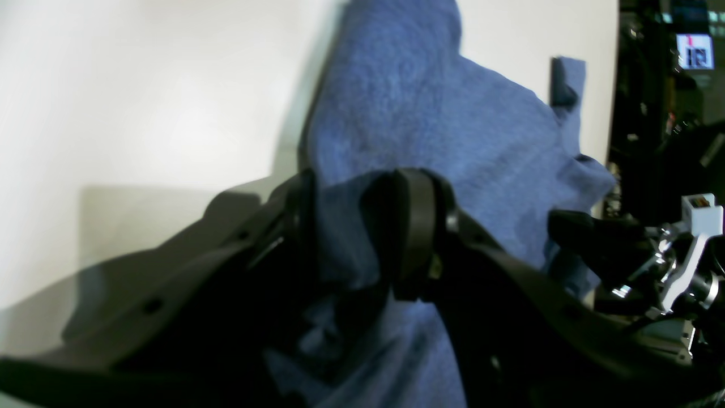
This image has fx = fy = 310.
Pixel 424,204 is at a depth of 91mm.
Pixel 570,266 is at a depth of 351mm.
Pixel 173,316 is at a depth of 56mm.
Pixel 559,89 is at a depth of 347mm.
